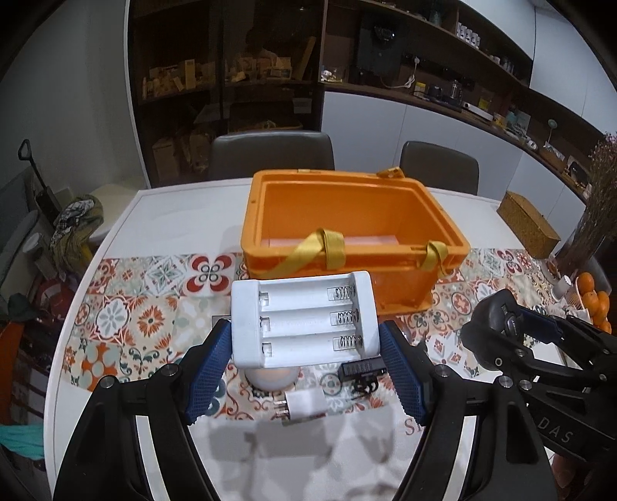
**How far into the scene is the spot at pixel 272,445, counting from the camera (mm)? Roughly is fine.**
About 221 mm

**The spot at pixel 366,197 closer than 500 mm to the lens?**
Yes

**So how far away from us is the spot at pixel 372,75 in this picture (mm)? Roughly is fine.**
About 974 mm

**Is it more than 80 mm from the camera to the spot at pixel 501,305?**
Yes

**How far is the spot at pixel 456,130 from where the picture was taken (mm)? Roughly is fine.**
About 937 mm

